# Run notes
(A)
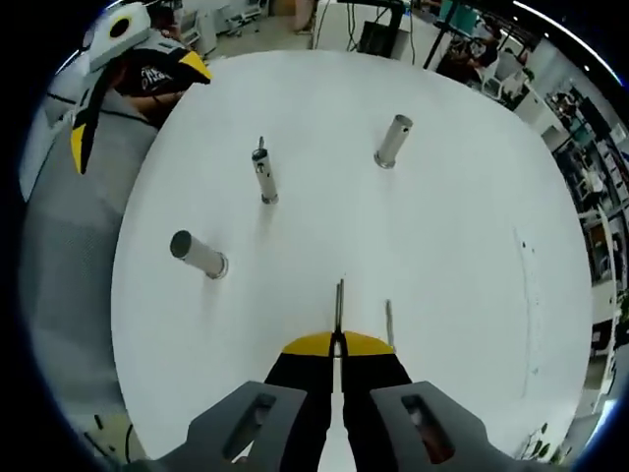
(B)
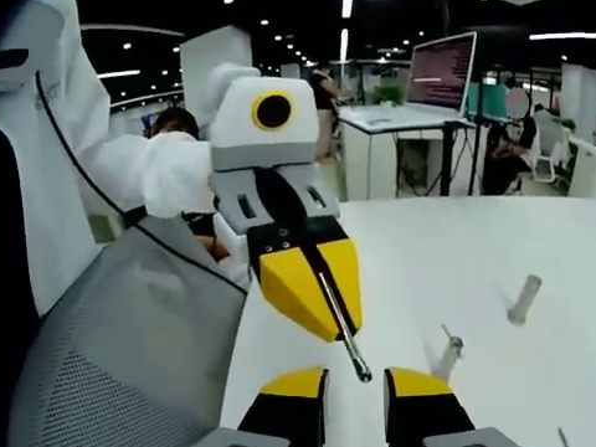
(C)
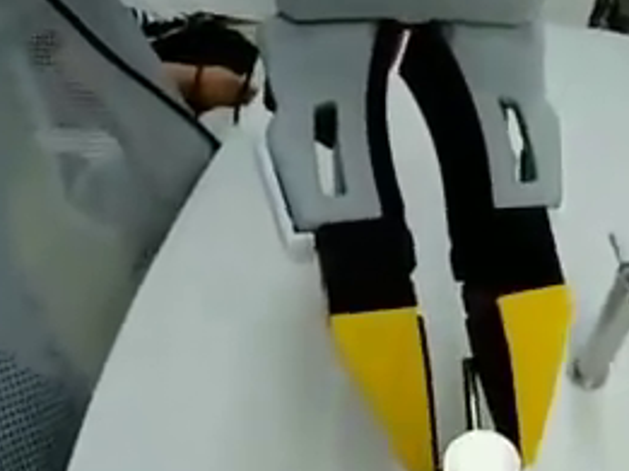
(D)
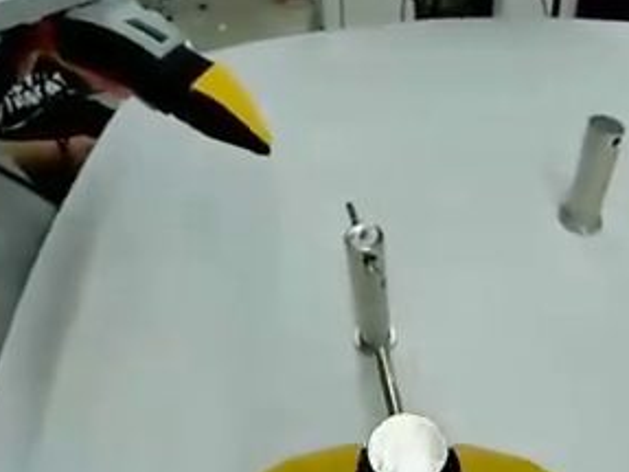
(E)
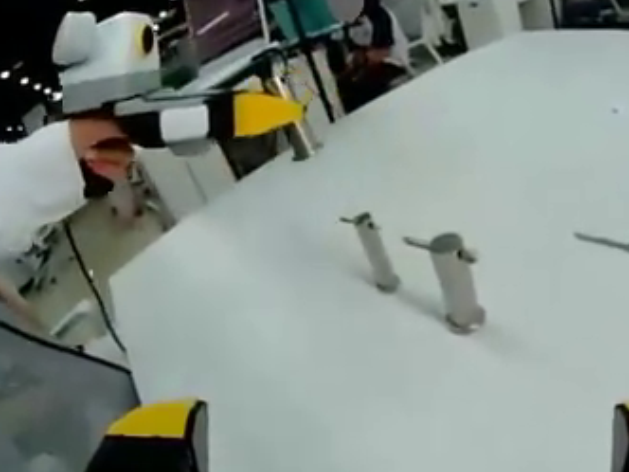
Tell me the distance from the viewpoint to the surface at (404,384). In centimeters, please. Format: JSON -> {"estimate_cm": 22.5}
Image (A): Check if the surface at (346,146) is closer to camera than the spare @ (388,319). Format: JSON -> {"estimate": false}
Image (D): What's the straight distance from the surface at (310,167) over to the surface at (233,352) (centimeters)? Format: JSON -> {"estimate_cm": 14.3}
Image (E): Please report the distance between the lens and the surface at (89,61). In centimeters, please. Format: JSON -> {"estimate_cm": 23.2}
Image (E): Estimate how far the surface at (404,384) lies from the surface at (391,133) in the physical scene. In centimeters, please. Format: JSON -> {"estimate_cm": 43.4}
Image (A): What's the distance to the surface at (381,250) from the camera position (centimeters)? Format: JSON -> {"estimate_cm": 19.3}
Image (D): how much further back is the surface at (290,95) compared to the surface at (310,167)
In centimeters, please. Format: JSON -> {"estimate_cm": 8.8}
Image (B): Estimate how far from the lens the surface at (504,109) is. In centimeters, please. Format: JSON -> {"estimate_cm": 124.1}
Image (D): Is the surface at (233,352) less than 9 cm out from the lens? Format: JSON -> {"estimate": false}
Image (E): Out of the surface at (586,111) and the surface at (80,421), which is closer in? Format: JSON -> {"estimate": "surface at (80,421)"}
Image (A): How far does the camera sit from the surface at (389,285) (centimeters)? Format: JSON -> {"estimate_cm": 18.3}
